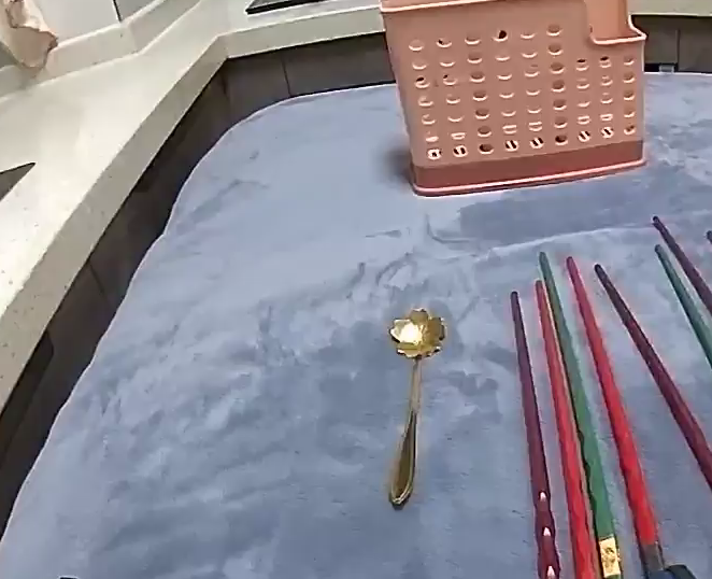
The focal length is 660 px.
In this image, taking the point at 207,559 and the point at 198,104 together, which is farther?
the point at 198,104

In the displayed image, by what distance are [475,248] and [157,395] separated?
0.216m

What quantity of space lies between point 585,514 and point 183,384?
22.4 cm

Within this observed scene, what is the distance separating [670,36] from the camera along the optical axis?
2.835 feet

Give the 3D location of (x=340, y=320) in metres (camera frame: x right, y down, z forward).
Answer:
(-0.009, 0.018, 0.383)

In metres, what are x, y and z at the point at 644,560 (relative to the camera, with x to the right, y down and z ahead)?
(0.114, 0.103, 0.227)

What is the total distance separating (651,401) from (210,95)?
0.742 metres

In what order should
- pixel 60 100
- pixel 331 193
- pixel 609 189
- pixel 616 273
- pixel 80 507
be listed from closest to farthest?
pixel 80 507 < pixel 616 273 < pixel 609 189 < pixel 331 193 < pixel 60 100

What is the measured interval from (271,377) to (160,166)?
1.295 ft

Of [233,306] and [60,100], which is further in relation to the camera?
[60,100]

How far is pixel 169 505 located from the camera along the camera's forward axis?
0.960 ft

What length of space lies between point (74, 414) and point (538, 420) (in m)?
0.267

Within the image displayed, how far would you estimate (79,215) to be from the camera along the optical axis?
0.490 meters

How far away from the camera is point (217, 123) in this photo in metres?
0.892

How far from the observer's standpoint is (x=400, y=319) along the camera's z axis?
0.373 m

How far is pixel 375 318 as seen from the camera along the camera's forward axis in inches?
14.89

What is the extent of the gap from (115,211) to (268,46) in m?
0.460

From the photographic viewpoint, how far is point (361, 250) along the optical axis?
44.2cm

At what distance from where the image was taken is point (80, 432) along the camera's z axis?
349 mm

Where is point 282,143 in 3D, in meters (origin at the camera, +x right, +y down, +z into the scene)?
(-0.071, -0.142, 0.627)

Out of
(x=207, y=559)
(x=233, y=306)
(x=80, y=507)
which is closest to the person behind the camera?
(x=207, y=559)

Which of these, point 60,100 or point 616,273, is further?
point 60,100

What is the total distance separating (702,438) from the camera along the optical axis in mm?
264
